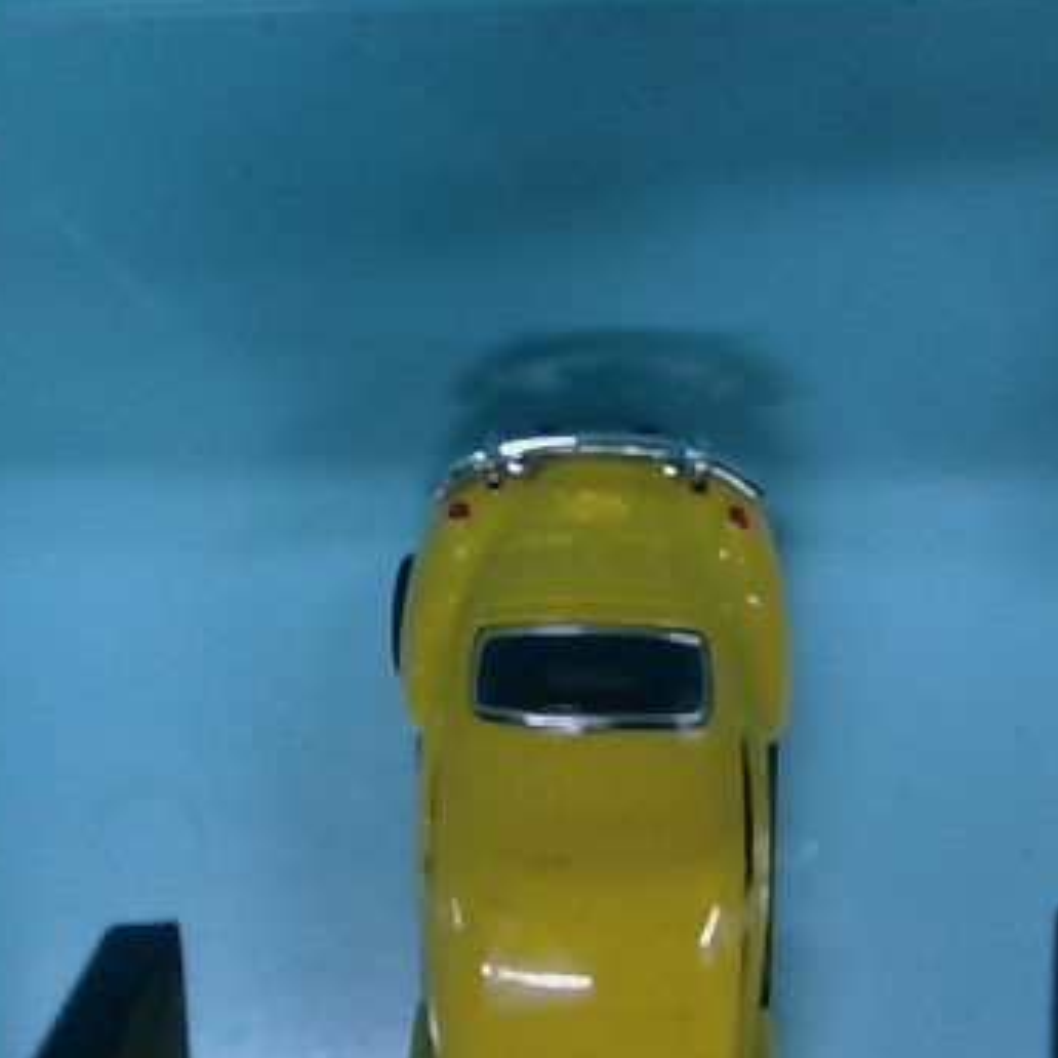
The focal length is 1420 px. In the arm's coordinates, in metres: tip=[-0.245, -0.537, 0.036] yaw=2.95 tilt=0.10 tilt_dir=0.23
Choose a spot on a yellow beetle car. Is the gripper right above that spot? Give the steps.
Yellow beetle car: pixel (598, 862)
Where the gripper would land: (613, 952)
Gap right in the image ≈ -0.001 m
Gap up in the image ≈ 0.011 m
Image right, in the arm's axes = (cos(yaw), sin(yaw)) = (cos(2.95), sin(2.95)) = (-0.982, 0.190)
Image up, in the arm's axes = (-sin(yaw), cos(yaw)) = (-0.190, -0.982)
Move = gap right * image right + gap up * image up = -0.001 * (-0.982, 0.190) + 0.011 * (-0.190, -0.982) = (-0.001, -0.011) m
Goal = tip + move = (-0.245, -0.537) + (-0.001, -0.011) = (-0.246, -0.548) m
Length of the move = sqrt((-0.001)^2 + (-0.011)^2) = 0.011 m
Lined up (within 0.02 m)? 0.011 < 0.02, so yes
